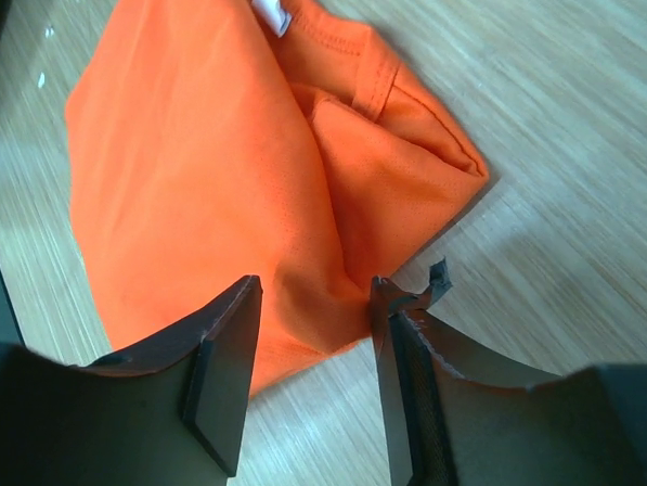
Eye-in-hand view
What's the z-distance of the point at (305,12) from the camera?
a) 31.7 centimetres
b) 18.6 centimetres
c) 10.9 centimetres
b)
How far does the camera sit from the point at (624,336)?
a) 8.5 centimetres
b) 5.6 centimetres
c) 12.8 centimetres
c)
Please determine how far apart the point at (35,291) and the point at (225,465) are.
a) 40.2 centimetres
b) 10.9 centimetres
c) 20.9 centimetres
d) 77.2 centimetres
a)
Estimate the distance from the camera to the point at (35,291).
a) 61.3 centimetres
b) 27.5 centimetres
c) 41.1 centimetres
c)
Which is the closer of the two, the point at (225,465) or the point at (261,131)?
a) the point at (225,465)
b) the point at (261,131)
a)
How far apart are the point at (261,131) and the point at (624,336) in real space, point to point?
a) 13.9 centimetres
b) 24.1 centimetres
c) 8.0 centimetres
d) 42.0 centimetres
a)
Find the distance between the point at (99,282) and the camera.
a) 23.7 centimetres
b) 34.5 centimetres
a)
